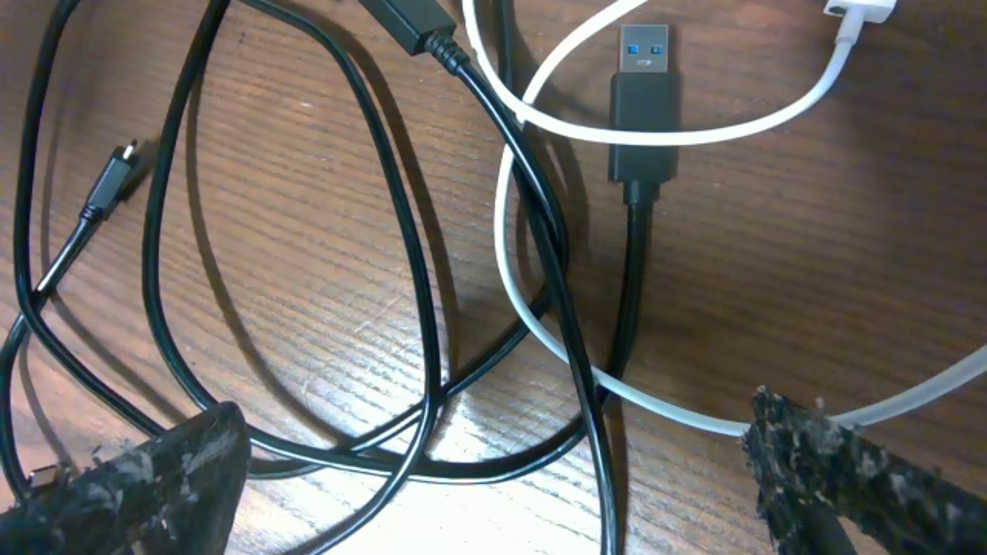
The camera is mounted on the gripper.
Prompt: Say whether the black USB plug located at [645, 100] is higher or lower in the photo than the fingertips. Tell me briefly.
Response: In the photo, the black USB plug located at [645, 100] appears higher than the fingertips.

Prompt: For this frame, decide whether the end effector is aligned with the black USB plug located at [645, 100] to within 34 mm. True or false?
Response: false

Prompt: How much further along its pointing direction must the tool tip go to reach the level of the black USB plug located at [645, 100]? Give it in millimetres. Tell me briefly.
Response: The black USB plug located at [645, 100] is 63 mm ahead.

